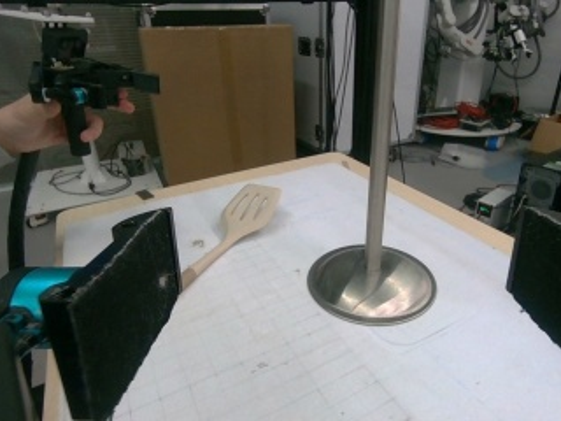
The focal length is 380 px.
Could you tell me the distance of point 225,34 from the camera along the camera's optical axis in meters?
1.91

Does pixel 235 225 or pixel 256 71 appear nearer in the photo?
pixel 235 225

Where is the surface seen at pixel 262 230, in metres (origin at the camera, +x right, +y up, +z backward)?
(-0.026, -0.029, -0.563)

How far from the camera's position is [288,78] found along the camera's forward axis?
2.10 metres

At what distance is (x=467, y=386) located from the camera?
12.03 inches

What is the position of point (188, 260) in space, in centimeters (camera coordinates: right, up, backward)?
(-11.8, -6.5, -50.2)

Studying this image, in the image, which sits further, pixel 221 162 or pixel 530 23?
pixel 530 23

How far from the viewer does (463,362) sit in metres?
0.33

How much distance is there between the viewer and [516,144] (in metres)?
2.99

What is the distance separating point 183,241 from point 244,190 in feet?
0.45

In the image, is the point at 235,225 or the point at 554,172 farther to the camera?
the point at 554,172

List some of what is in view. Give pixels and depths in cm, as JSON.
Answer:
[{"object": "mat", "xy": [332, 358], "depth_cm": 34.3}]

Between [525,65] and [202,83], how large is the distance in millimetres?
2920

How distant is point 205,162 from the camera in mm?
2126

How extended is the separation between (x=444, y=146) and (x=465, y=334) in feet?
9.31

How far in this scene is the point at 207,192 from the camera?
704 mm

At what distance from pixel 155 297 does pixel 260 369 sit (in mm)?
284

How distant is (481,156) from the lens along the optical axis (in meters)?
2.71
